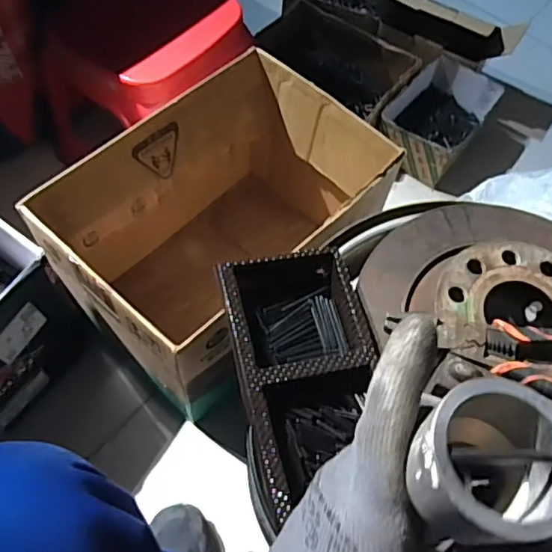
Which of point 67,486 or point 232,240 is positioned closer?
point 67,486

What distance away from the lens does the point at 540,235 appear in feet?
1.843

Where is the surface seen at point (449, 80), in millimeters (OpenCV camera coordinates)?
(323, -363, 1062)

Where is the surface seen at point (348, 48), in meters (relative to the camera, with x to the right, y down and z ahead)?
(0.134, -0.418, 1.053)

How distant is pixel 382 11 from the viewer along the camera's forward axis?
3.419 feet

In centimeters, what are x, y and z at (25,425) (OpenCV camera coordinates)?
(-33.4, 20.0, 76.2)

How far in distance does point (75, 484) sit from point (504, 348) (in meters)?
0.331

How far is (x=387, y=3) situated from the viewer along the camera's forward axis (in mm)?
1030

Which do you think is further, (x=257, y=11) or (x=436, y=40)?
(x=257, y=11)

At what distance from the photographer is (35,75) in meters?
0.857

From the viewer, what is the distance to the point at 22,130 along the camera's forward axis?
931 mm

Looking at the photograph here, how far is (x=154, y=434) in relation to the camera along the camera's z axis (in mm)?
794

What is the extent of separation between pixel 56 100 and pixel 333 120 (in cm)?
44.5

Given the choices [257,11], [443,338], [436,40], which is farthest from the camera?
[257,11]

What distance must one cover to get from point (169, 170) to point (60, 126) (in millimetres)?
271

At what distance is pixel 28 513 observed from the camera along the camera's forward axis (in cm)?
30.3

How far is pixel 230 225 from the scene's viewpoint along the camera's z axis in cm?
95.6

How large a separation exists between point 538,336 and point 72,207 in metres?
0.522

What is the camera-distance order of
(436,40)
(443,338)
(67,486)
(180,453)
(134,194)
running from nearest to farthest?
(67,486) → (443,338) → (134,194) → (180,453) → (436,40)

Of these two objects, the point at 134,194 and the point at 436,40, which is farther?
the point at 436,40

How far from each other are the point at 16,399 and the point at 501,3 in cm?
148.2

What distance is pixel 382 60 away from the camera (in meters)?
1.047

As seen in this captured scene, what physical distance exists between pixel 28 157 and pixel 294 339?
2.134ft
